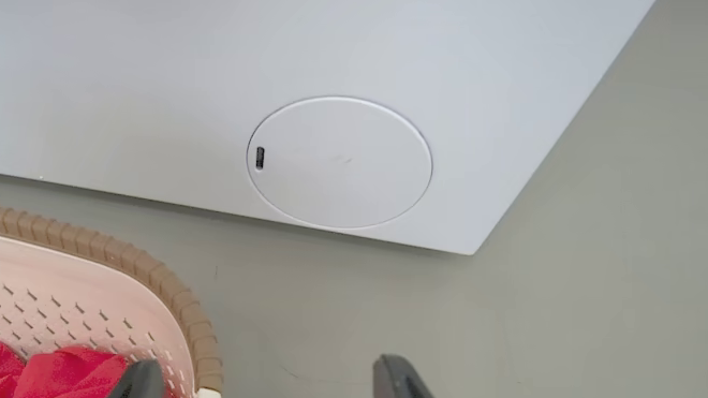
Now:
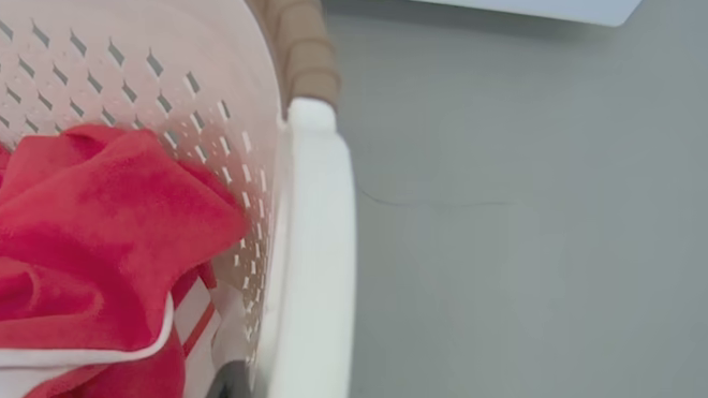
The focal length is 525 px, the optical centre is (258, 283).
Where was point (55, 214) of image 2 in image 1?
out of view
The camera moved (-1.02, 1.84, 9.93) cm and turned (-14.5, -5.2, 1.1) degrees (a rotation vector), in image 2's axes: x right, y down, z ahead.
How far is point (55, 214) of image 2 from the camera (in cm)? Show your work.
Match in image 1: out of view, so can't triangulate
Estimated depth ≈ 13.2 cm
